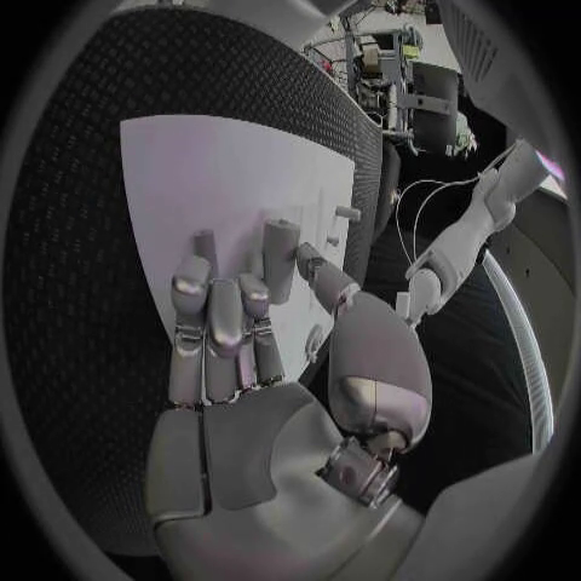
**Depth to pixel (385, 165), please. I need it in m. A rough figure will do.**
1.00

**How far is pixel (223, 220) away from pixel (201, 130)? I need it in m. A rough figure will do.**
0.06

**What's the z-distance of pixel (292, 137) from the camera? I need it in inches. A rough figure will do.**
6

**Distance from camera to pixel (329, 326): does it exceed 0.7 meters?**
No.

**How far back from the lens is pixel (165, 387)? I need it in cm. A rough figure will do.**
11

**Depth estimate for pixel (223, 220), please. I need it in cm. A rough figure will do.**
12

